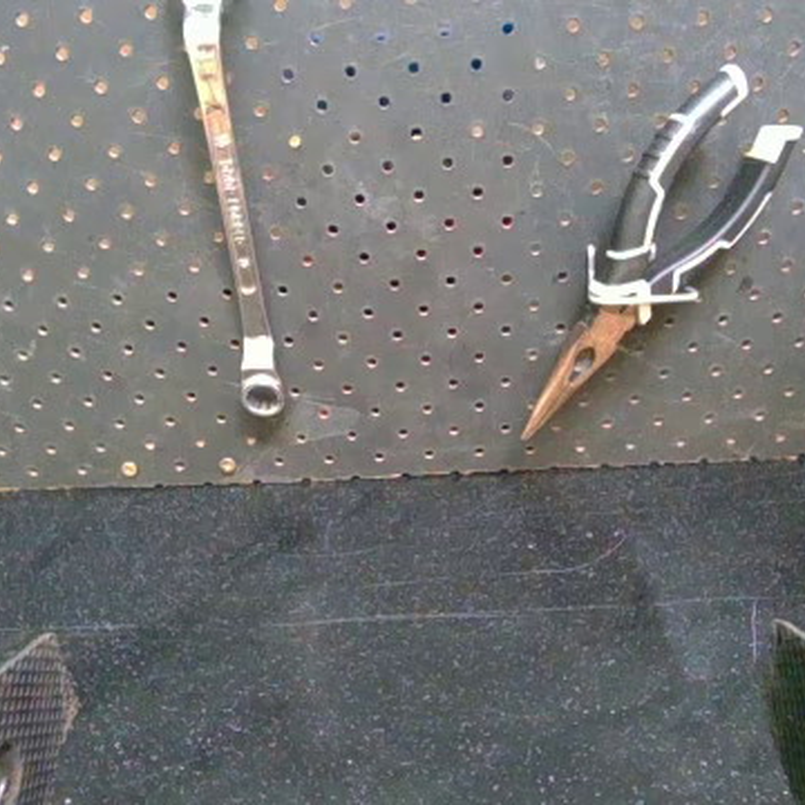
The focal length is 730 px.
how much do we shift the wrist sideways to center the fingers on the wrench at (229, 202)
[m] 0.086 m to the left.
What advance is still needed to bring the fingertips level with the wrench at (229, 202)? [m] Approximately 0.234 m.
wrist view, how much up or down to line the jaws with the wrench at (229, 202)? [m] 0.014 m up.
